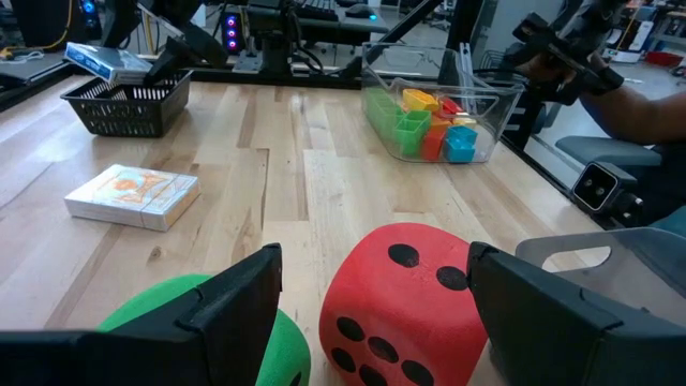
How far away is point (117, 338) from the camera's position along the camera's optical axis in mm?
39

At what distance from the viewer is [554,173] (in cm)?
47.3

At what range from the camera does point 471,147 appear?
0.468 metres

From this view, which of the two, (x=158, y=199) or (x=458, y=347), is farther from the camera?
(x=158, y=199)

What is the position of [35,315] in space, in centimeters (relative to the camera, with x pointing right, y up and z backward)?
(-20.4, -7.8, -22.6)

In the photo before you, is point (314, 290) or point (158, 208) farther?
point (158, 208)

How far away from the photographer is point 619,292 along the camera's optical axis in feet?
0.822

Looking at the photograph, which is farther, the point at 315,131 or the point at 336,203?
the point at 315,131

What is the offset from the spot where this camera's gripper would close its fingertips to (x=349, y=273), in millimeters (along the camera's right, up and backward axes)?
(-8, -21, -69)

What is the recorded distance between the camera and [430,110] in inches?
17.75

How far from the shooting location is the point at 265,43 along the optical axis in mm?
655

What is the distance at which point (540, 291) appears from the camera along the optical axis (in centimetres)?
7.3

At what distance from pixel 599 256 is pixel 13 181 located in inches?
23.00

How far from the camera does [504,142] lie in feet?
1.839

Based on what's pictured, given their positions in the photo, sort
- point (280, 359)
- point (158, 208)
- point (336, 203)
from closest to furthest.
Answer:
point (280, 359) → point (158, 208) → point (336, 203)

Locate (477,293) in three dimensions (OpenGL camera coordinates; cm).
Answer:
(3.8, -2.8, -10.1)

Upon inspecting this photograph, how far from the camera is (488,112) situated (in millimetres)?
457

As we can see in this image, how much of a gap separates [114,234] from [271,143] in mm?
228

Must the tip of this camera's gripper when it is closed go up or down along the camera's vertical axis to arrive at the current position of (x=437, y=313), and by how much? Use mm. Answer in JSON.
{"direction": "down", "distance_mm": 35}

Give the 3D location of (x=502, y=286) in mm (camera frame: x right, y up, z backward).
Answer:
(39, -23, -87)

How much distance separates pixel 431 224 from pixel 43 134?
486mm

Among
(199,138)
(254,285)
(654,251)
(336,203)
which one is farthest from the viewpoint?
(199,138)

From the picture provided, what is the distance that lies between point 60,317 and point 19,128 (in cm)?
35.4

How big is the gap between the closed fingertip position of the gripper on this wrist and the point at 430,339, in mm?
67

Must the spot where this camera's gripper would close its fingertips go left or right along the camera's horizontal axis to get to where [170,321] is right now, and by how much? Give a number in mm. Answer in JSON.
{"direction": "left", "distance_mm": 41}

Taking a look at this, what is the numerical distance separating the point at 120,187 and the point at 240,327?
31.3 centimetres

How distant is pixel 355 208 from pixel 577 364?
0.302 metres
